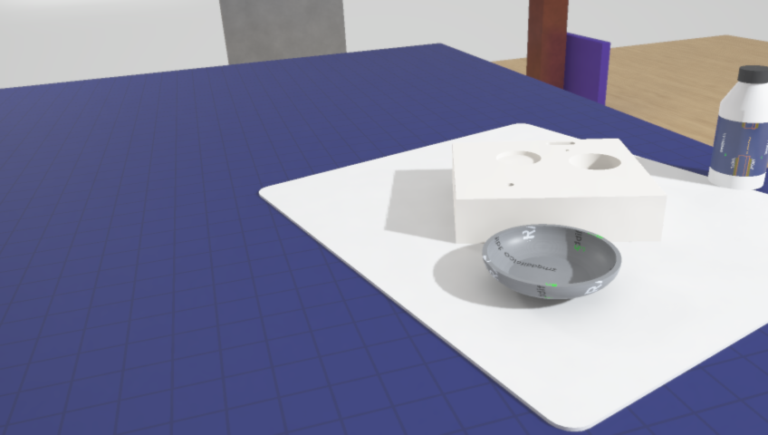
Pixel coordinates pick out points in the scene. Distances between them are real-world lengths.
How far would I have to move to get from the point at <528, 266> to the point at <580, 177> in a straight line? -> About 12.8cm
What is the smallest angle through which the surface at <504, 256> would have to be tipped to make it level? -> About 36 deg
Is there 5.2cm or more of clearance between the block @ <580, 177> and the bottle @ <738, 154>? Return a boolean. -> True
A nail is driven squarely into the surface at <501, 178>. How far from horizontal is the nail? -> About 90 deg
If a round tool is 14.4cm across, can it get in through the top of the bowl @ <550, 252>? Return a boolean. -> False
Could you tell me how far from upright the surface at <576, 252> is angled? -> About 55 deg
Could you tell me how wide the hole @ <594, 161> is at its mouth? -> About 5.1cm
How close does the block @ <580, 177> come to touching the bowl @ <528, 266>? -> About 1.7cm
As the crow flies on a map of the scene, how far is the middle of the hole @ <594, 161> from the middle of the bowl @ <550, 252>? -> About 17.9cm
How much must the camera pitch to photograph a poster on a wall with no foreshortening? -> About 24 deg
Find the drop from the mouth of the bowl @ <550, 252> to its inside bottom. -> About 2.1cm
